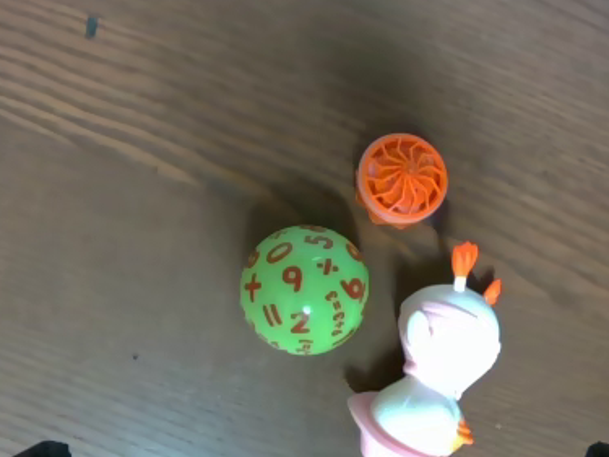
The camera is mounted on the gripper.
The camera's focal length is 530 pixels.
Input: Taking image rows numbered from the top, is the row of the small orange round toy at column 401, row 171 minus the row of the green ball-like toy at column 304, row 275 positive or negative?
a. negative
b. positive
Output: a
Input: If a person has spotted the small orange round toy at column 401, row 171, is looking rightward in the picture the right advice for finding the green ball-like toy at column 304, row 275?
a. no
b. yes
Output: a
Input: Reading the photo as a north-up map, which of the green ball-like toy at column 304, row 275 or the small orange round toy at column 401, row 171 would you reach first when walking in from its southern edge?
a. the green ball-like toy
b. the small orange round toy
Output: a
Input: If the photo were cut vertically halfway between the small orange round toy at column 401, row 171 and the green ball-like toy at column 304, row 275, would the green ball-like toy at column 304, row 275 be on the right or left piece?
a. right
b. left
Output: b
